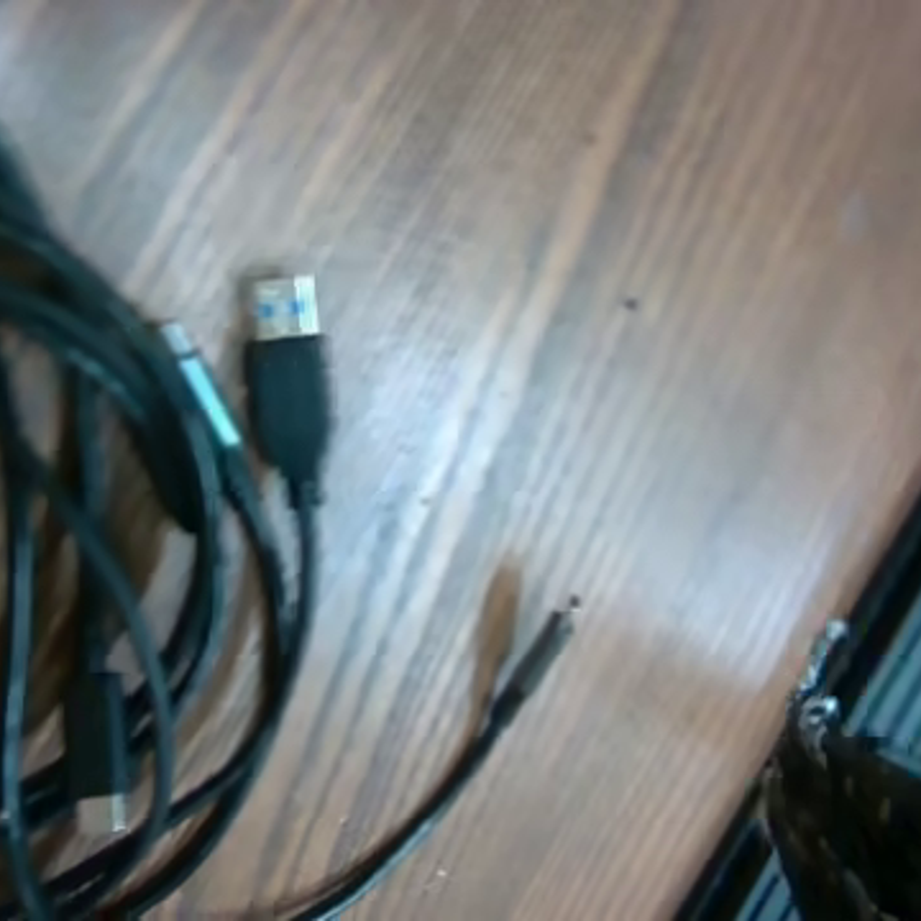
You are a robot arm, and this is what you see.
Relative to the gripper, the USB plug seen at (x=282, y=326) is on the left.
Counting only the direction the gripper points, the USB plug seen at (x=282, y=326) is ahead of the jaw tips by 10 centimetres.
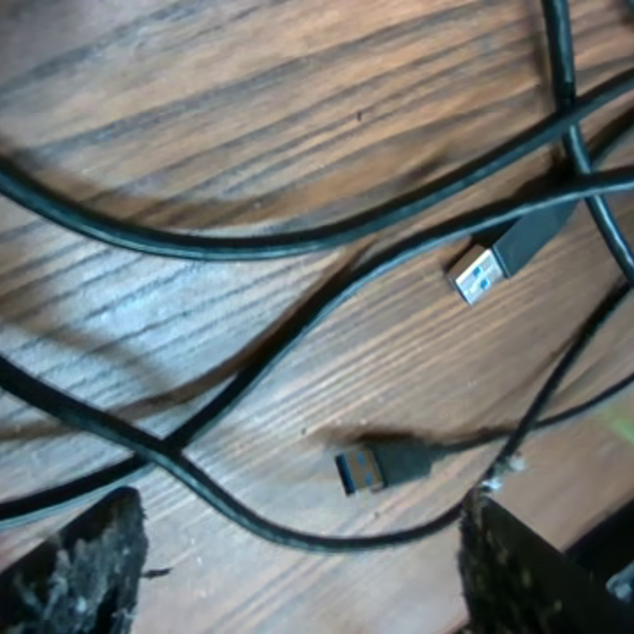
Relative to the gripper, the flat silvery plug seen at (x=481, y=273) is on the right.
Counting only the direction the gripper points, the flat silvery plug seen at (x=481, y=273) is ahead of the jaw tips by 7 centimetres.
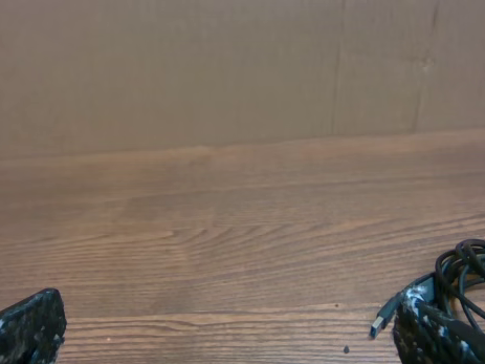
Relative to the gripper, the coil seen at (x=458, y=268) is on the right.
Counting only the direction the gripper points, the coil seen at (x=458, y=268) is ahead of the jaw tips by 16 centimetres.
